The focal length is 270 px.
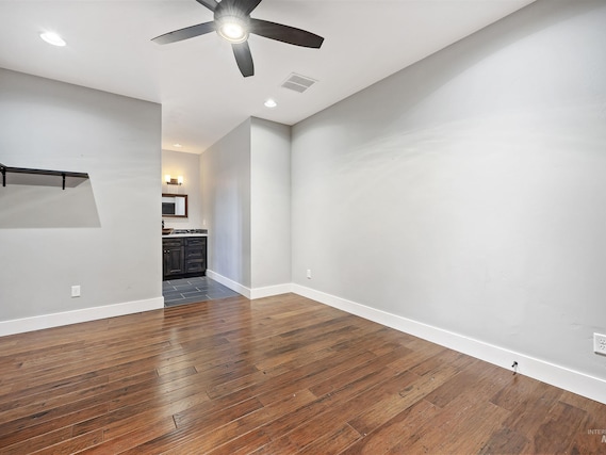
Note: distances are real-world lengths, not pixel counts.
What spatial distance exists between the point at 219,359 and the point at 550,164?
302 cm

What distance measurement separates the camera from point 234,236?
4.73m

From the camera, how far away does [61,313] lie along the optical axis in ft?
10.1

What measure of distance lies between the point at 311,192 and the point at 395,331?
7.45ft

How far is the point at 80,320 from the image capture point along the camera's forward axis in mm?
3160

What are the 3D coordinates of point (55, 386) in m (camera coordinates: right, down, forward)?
(-1.82, 1.17, 1.96)

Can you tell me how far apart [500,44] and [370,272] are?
2461 millimetres

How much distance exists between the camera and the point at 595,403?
1.82 m

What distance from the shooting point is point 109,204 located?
11.0ft

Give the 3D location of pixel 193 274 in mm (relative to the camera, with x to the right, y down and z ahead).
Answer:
(-2358, 1005, 5765)

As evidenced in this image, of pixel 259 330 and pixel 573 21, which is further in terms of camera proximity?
pixel 259 330

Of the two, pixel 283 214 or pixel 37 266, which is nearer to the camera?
pixel 37 266

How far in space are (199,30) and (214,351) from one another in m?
2.61

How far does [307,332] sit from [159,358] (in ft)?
4.70

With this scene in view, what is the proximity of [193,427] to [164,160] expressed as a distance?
5.70m

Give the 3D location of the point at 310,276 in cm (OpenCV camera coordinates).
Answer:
(11, 77, 425)

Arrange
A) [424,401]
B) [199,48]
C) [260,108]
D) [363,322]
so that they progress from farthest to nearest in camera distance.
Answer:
[260,108], [363,322], [199,48], [424,401]

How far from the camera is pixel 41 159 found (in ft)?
9.77

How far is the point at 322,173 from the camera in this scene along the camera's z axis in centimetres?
402

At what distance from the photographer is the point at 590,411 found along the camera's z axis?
5.71ft

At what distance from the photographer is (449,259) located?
259 centimetres

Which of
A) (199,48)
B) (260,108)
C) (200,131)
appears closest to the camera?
(199,48)

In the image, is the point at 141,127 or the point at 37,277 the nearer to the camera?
the point at 37,277
